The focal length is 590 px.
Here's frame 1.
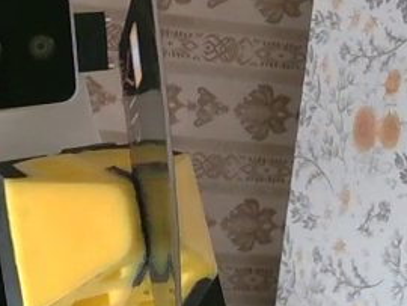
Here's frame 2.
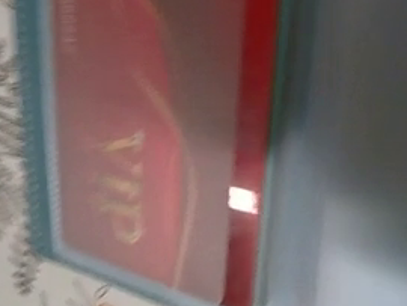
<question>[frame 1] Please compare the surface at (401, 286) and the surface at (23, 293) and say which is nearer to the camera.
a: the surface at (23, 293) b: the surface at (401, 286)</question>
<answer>a</answer>
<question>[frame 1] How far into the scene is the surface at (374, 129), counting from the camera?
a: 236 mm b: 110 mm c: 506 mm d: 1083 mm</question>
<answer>c</answer>
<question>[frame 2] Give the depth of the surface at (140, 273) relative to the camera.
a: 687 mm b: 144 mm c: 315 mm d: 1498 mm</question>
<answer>b</answer>
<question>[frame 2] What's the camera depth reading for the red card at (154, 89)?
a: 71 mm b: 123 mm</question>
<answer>b</answer>
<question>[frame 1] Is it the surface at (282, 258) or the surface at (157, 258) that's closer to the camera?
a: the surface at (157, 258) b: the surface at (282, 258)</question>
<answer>a</answer>
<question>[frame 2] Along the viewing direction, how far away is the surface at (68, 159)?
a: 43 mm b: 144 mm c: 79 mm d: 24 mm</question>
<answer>b</answer>
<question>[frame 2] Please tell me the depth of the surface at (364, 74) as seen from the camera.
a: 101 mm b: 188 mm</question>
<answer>a</answer>
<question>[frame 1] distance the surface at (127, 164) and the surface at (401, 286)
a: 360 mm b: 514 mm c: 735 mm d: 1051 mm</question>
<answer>a</answer>
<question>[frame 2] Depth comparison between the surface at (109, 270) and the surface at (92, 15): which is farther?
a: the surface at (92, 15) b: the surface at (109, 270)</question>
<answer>b</answer>
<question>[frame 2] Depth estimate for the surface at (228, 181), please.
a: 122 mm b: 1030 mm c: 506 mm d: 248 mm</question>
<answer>a</answer>
